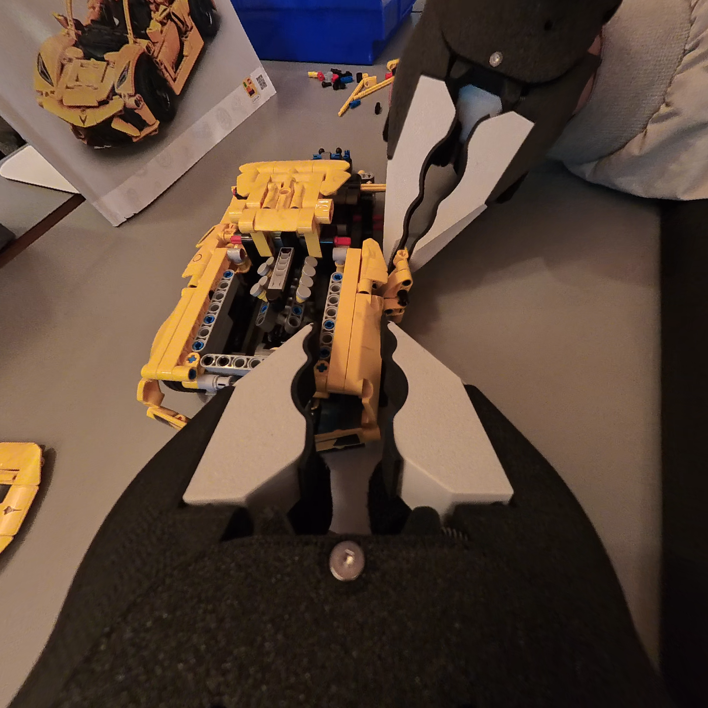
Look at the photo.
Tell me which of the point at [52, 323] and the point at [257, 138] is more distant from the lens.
The point at [257, 138]
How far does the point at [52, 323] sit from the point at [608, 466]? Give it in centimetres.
38.1 centimeters
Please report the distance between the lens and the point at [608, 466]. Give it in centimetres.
15.2 centimeters
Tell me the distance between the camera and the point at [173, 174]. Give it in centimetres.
30.1 centimeters
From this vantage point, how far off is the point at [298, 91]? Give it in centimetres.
37.7 centimeters
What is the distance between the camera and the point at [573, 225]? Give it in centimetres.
23.1 centimeters
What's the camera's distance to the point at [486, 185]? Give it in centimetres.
16.2 centimeters
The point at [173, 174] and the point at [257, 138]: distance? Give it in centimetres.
10.1 centimeters
